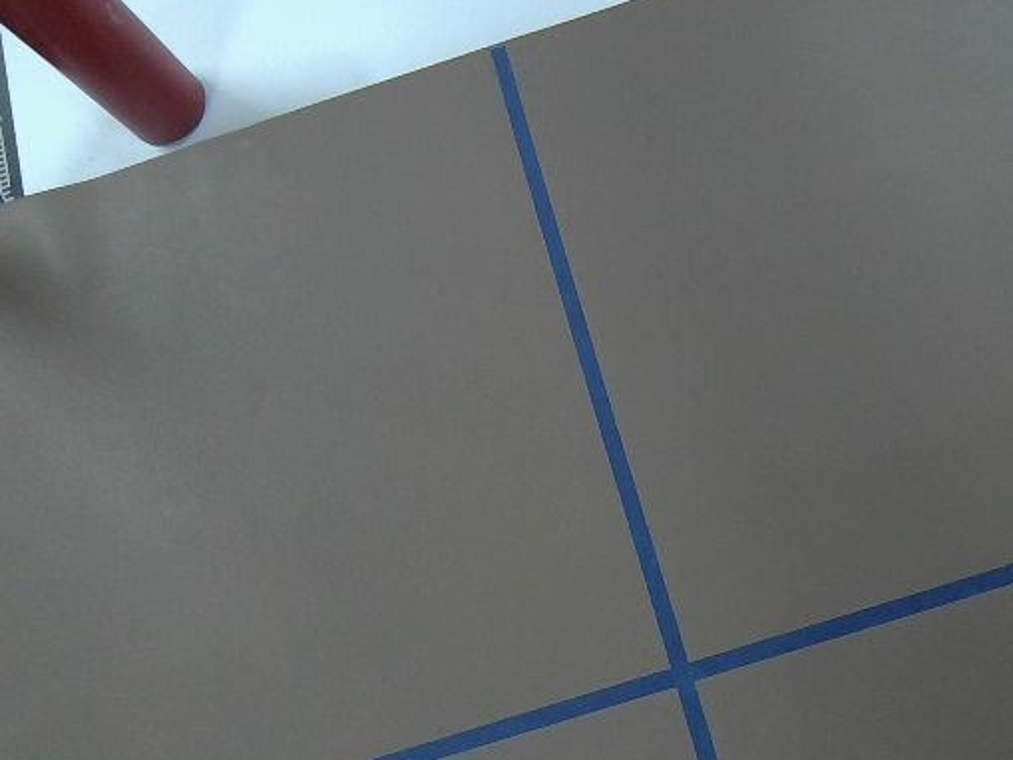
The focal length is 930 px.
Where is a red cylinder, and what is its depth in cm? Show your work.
Location: (100, 46)
Edge pixels: (62, 72), (126, 9)
Apparent span = √((126 - 62)² + (72 - 9)²) = 90 px
True span ≈ 6.0 cm
Depth = focal length · true span / apparent span = 930 · 6.0 / 90 = 62.0 cm
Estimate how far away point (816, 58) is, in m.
0.56
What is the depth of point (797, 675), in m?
0.49
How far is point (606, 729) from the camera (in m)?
0.49
